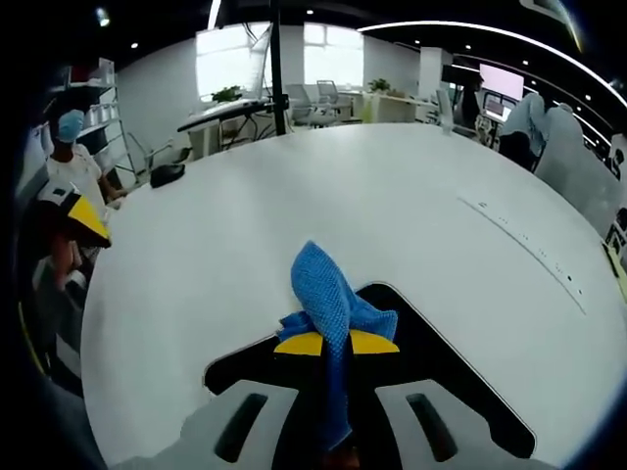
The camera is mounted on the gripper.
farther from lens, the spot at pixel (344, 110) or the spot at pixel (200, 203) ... spot at pixel (344, 110)
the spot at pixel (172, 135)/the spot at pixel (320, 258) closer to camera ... spot at pixel (320, 258)
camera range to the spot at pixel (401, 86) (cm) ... 432
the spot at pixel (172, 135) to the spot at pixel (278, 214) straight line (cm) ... 450
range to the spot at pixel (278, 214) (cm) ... 24
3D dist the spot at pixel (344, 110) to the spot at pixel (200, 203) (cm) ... 420
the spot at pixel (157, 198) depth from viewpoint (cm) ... 30
